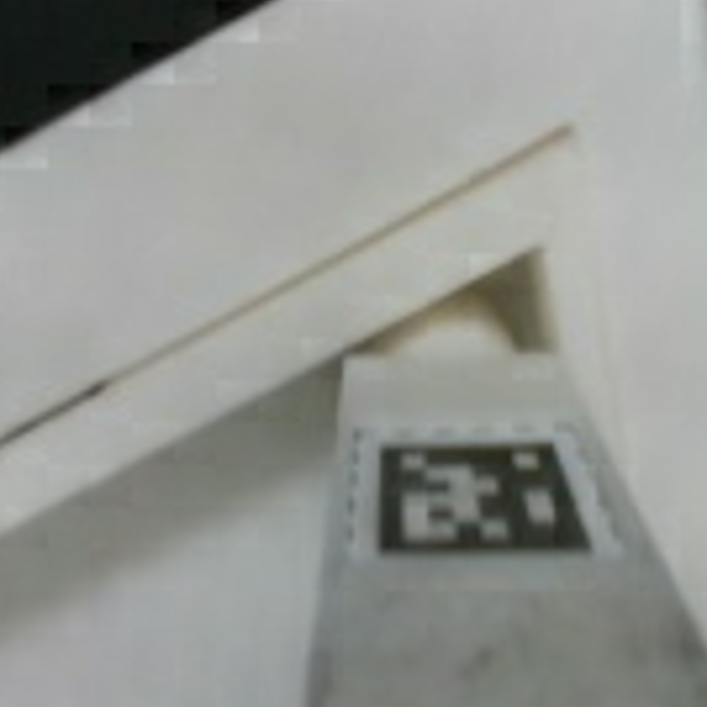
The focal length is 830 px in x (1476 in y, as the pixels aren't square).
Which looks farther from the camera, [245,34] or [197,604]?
[197,604]

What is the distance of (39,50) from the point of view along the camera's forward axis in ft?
0.467

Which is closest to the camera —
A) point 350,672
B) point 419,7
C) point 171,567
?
point 350,672

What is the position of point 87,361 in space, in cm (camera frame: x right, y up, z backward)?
(-3.6, -0.1, -11.9)

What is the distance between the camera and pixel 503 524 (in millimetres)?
74

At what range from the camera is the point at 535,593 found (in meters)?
0.065

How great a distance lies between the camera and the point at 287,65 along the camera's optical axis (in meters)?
0.113

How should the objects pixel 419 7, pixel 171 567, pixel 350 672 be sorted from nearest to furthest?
pixel 350 672, pixel 419 7, pixel 171 567

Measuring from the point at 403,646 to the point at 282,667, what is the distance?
0.314 ft

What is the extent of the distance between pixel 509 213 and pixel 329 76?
26mm

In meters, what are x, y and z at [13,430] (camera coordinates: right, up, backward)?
(-0.047, -0.006, -0.121)

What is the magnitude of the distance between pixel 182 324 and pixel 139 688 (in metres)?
0.054

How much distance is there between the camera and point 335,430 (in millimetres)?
147

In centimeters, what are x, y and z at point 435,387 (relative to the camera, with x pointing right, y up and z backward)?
(1.1, -0.3, -10.8)

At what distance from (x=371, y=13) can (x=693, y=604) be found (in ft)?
0.219

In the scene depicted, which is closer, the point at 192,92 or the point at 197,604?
the point at 192,92

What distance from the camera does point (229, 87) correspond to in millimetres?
113

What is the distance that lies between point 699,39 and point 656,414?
0.097 ft

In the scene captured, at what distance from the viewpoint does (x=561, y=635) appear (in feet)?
0.205

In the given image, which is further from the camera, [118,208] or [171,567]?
[171,567]

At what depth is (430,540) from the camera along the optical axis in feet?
0.236

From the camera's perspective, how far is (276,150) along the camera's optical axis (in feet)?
0.374
